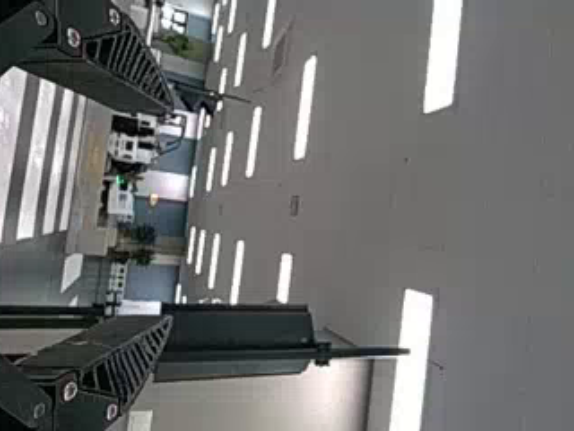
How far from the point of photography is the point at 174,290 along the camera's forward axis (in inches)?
439.57

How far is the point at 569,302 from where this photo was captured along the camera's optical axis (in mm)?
1474

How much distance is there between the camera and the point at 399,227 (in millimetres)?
2588

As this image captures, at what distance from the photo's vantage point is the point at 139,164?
8.55 metres

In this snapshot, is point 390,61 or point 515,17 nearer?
point 515,17

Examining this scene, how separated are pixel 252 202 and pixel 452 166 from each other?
13.975 ft

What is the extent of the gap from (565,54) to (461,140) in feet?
2.12

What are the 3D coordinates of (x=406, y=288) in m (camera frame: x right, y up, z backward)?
(0.766, -0.466, -2.449)

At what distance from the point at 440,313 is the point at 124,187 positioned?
7770mm

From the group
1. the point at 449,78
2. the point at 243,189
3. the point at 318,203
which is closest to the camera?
the point at 449,78

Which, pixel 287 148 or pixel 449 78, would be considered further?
pixel 287 148

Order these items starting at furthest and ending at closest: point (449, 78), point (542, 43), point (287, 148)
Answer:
point (287, 148), point (449, 78), point (542, 43)

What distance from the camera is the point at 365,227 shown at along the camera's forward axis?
117.59 inches

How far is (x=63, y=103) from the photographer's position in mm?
4433

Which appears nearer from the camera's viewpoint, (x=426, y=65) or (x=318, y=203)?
(x=426, y=65)

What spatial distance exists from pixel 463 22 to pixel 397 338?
1.99 metres

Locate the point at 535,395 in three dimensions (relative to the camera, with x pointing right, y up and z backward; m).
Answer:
(1.045, -0.761, -1.562)

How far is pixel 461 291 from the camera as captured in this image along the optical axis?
201.4 cm

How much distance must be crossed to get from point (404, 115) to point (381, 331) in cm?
151.1

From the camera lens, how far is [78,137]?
17.885 feet

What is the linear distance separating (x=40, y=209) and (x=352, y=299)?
329.4 cm

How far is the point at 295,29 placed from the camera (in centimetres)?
517.3

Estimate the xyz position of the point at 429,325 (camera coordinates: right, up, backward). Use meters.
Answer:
(0.832, -0.644, -2.214)
